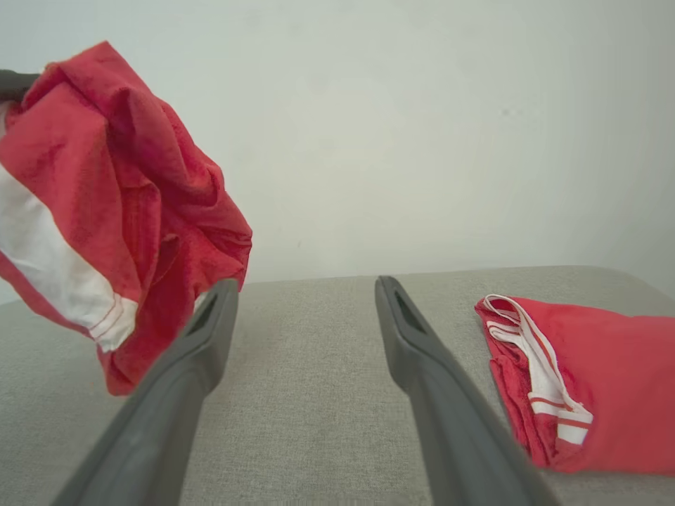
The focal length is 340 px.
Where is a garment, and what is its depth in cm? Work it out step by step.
Position in the image: (100, 204)
Edges: (13, 288), (183, 126)
Span in pixels = sqrt((183 - 13)^2 + (288 - 126)^2) = 235 px
Physical span ≈ 12.7 cm
Distance from the camera = focal length * physical span / span in pixels = 340 * 12.7 / 235 = 18.4 cm
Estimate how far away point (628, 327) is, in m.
0.293
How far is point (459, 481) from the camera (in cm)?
5.7
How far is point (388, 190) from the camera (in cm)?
62.8
